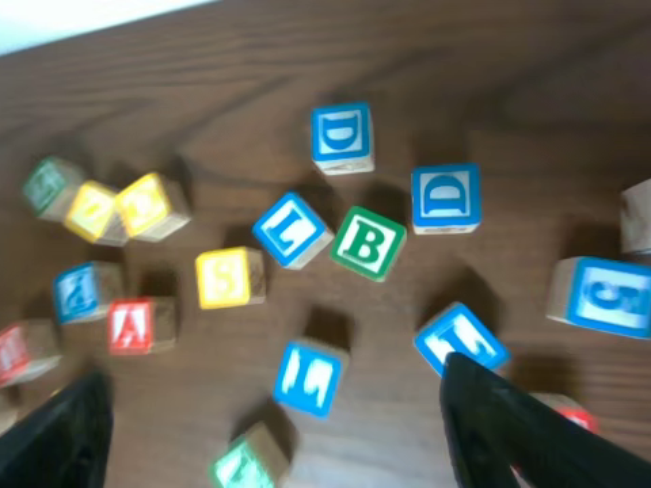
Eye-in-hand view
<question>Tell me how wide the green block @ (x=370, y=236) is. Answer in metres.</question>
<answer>0.031 m</answer>
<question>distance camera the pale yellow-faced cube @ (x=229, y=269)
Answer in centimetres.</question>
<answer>24.6 cm</answer>
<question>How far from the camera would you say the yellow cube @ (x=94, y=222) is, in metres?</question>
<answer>0.281 m</answer>
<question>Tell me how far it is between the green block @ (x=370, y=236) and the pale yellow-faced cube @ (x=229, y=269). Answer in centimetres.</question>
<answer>7.9 cm</answer>
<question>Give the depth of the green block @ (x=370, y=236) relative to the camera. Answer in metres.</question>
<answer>0.221 m</answer>
